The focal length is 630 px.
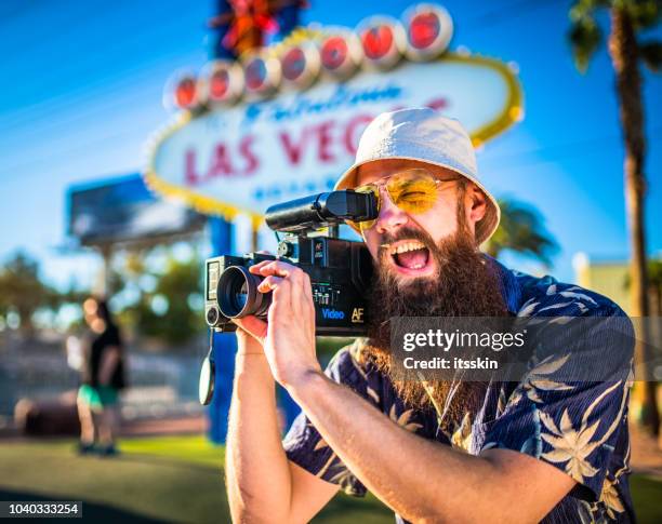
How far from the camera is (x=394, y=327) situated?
174 centimetres

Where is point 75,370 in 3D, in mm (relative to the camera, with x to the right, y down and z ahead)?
(-5862, 2479, 14414)

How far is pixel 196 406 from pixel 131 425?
3167 mm

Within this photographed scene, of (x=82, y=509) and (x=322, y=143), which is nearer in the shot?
(x=82, y=509)

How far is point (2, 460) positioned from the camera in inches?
272

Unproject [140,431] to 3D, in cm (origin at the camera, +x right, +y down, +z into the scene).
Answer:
(-337, 300, 1110)

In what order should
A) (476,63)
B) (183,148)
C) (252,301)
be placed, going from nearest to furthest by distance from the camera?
(252,301), (476,63), (183,148)

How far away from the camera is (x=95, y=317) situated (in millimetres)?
7242

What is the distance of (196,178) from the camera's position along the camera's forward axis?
816 cm

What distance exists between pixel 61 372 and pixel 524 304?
14.2m

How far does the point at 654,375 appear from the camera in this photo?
272 inches

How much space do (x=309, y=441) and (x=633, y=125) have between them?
10723 millimetres

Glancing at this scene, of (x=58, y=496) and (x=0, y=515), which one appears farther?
(x=58, y=496)

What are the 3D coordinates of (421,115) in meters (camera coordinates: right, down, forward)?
(0.26, -0.43, 1.84)

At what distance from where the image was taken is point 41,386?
13531 mm

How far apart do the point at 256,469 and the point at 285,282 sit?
0.56 m

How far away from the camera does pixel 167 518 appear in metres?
4.25

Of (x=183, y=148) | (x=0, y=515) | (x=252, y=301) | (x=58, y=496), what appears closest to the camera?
(x=252, y=301)

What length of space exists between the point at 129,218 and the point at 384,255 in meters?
20.2

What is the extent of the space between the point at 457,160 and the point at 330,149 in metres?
5.75

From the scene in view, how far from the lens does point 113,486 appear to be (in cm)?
530

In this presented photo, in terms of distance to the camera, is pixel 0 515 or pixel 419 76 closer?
pixel 0 515

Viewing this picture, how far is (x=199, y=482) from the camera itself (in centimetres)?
542
